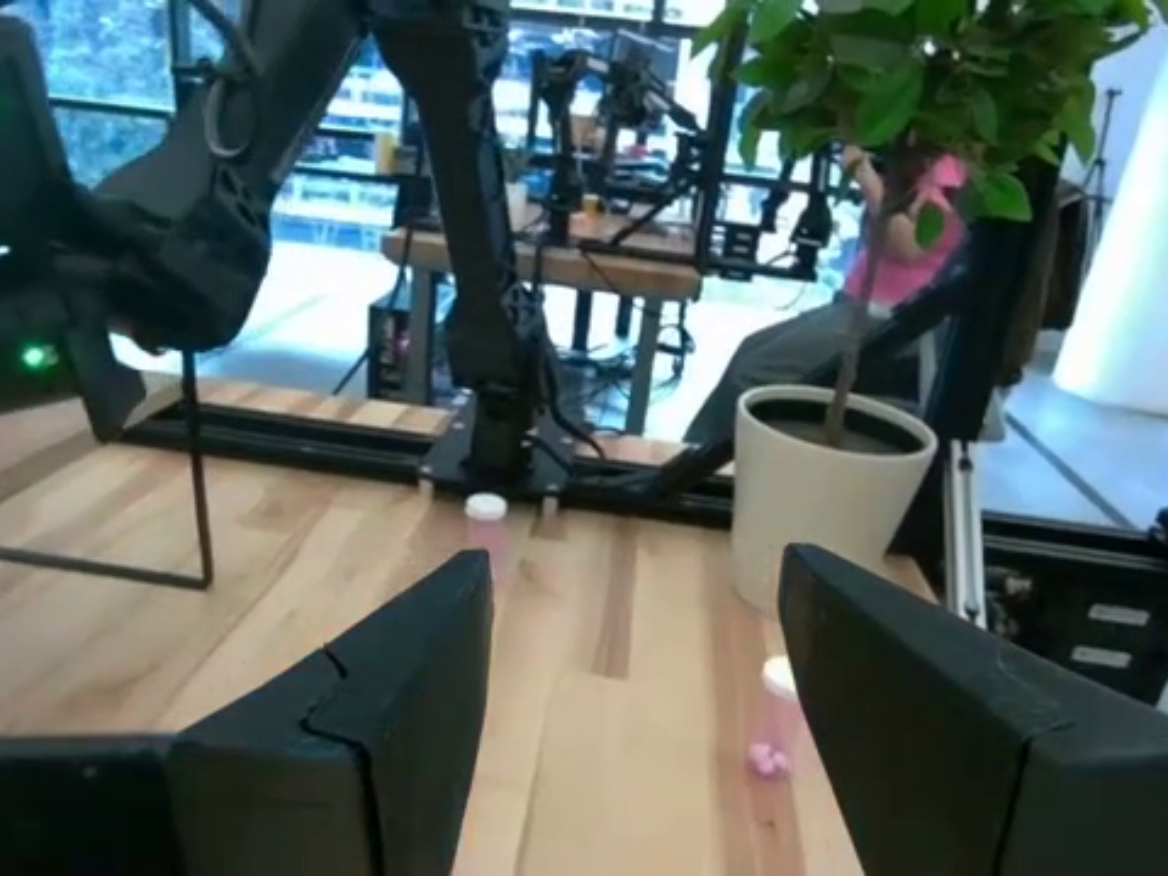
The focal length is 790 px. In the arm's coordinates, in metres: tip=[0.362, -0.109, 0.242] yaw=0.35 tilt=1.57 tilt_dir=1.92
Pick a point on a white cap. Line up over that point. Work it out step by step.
White cap: pixel (487, 507)
Going straight down, the gripper lands: below the image
Offset right in the image ≈ -0.039 m
Offset up in the image ≈ 0.398 m
Image right, in the arm's axes = (cos(yaw), sin(yaw)) = (cos(0.35), sin(0.35)) = (0.939, 0.343)
Image up, in the arm's axes = (-sin(yaw), cos(yaw)) = (-0.343, 0.939)
Move = offset right * image right + offset up * image up = -0.039 * (0.939, 0.343) + 0.398 * (-0.343, 0.939) = (-0.173, 0.360) m
Target = tip + move = (0.362, -0.109) + (-0.173, 0.360) = (0.189, 0.251) m
Distance to move = sqrt((-0.173)^2 + 0.360^2) = 0.399 m
Already lined up (within 0.02 m)? 0.399 >= 0.02, so no
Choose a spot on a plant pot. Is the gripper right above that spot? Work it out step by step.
Plant pot: pixel (823, 497)
Going straight down, the gripper lands: below the image
Offset right in the image ≈ 0.176 m
Offset up in the image ≈ 0.369 m
Image right, in the arm's axes = (cos(yaw), sin(yaw)) = (cos(0.35), sin(0.35)) = (0.939, 0.343)
Image up, in the arm's axes = (-sin(yaw), cos(yaw)) = (-0.343, 0.939)
Move = offset right * image right + offset up * image up = 0.176 * (0.939, 0.343) + 0.369 * (-0.343, 0.939) = (0.039, 0.407) m
Target = tip + move = (0.362, -0.109) + (0.039, 0.407) = (0.401, 0.298) m
Distance to move = sqrt(0.039^2 + 0.407^2) = 0.409 m
Lined up (within 0.02 m)? 0.409 >= 0.02, so no
